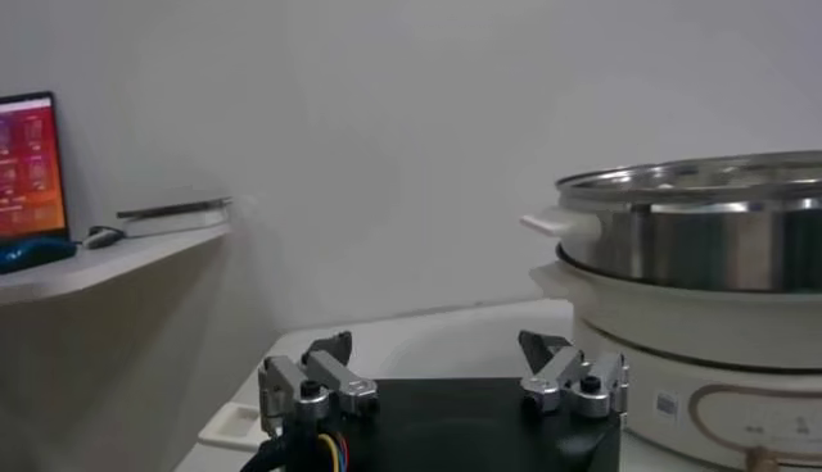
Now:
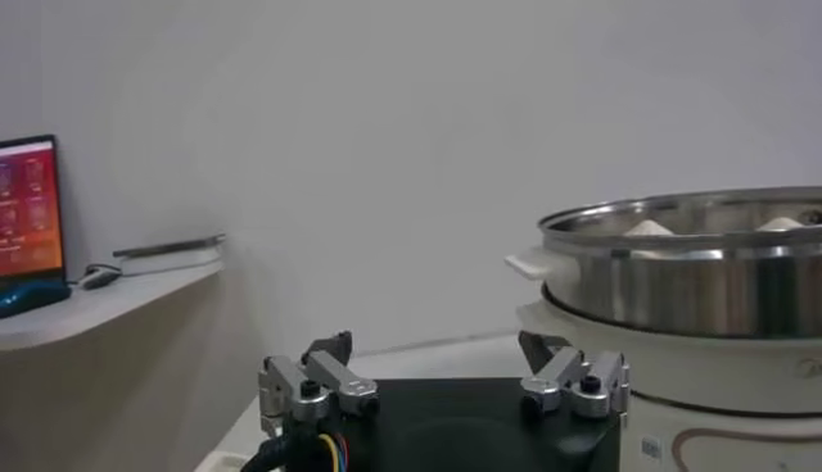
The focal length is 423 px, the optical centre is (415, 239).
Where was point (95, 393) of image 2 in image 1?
[101, 355]
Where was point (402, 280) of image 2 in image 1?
[409, 246]
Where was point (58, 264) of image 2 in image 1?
[61, 225]
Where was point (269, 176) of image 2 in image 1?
[274, 138]
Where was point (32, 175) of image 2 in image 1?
[31, 133]
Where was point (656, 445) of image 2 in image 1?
[673, 401]
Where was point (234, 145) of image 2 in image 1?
[238, 106]
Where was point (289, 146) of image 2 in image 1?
[295, 108]
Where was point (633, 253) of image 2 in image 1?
[654, 207]
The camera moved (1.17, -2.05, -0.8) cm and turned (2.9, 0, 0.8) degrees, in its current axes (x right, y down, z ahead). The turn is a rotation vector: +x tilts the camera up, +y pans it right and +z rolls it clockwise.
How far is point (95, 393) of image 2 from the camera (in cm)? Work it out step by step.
In image 1: (101, 355)
Lens distortion: small
With the camera's turn undone = (101, 355) rotated by (-2.9, 0, -0.8) degrees = (98, 383)
Shift in y = 383 - 393 = -10 px
Pixels from centre = 383 - 239 = 144 px
Depth = (focal length * move down - pixels from centre * move ahead) / shift = (423 * (-2.05) - 144 * (-0.8)) / (-10) = (-867.15 - (-115.2)) / (-10) = -751.95 / (-10) = 75.2 cm
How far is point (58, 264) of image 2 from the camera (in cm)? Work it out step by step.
In image 1: (61, 225)
Lens distortion: small
With the camera's turn undone = (61, 225) rotated by (-2.9, 0, -0.8) degrees = (61, 251)
Shift in y = 251 - 264 = -13 px
Pixels from centre = 251 - 239 = 12 px
Depth = (focal length * move down - pixels from centre * move ahead) / shift = (423 * (-2.05) - 12 * (-0.8)) / (-13) = (-867.15 - (-9.6)) / (-13) = -857.55 / (-13) = 66.0 cm
